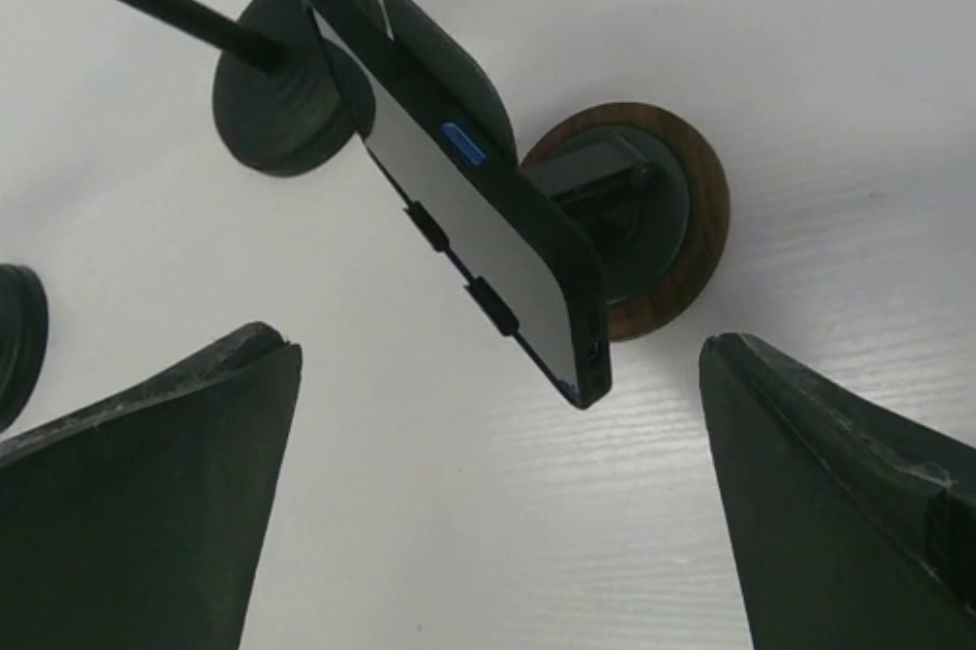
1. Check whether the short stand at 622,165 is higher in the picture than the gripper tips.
Yes.
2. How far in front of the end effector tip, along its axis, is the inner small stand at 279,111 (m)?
Approximately 0.237 m.
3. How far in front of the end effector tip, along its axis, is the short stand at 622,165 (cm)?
Approximately 13.3 cm.
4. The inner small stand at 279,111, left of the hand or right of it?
Left.
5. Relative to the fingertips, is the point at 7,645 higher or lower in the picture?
Lower.
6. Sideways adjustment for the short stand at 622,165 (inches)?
1.7 in to the right.
